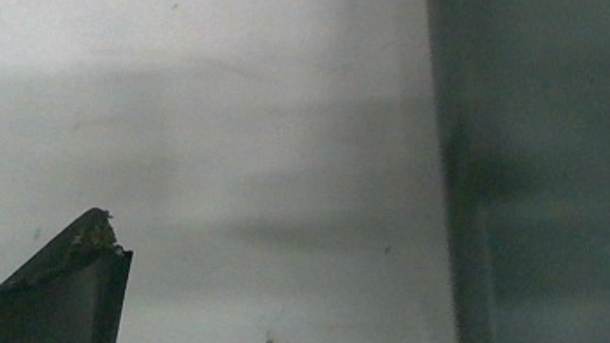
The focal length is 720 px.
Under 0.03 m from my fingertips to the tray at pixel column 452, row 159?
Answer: no
